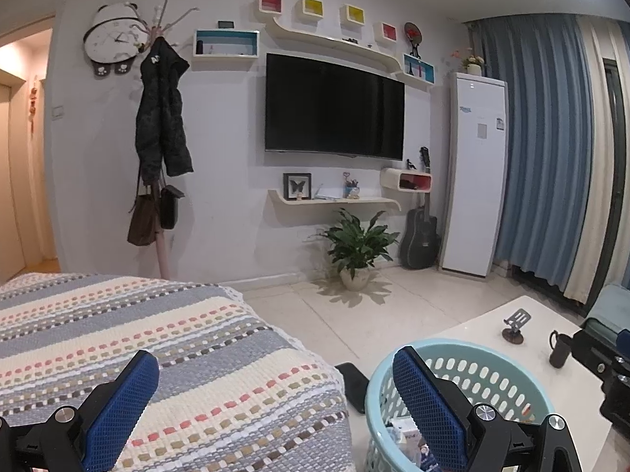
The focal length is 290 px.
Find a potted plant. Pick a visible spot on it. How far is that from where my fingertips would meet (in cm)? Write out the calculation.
Where the fingertips would meet: at (275, 347), depth ≈ 13.1 cm
Potted plant: at (357, 246), depth ≈ 176.7 cm
Forward = object depth - fingertip depth = 176.7 - 13.1 = 163.6 cm
Right of the fingertips ≈ 50.1 cm
Down from the fingertips ≈ -18.2 cm
Total distance = √(forward² + right² + down²) = √(163.6² + 50.1² + (-18.2)²) = 172.1 cm
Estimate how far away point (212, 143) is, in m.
1.58
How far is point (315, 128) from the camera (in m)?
1.69
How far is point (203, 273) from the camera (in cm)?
186.0
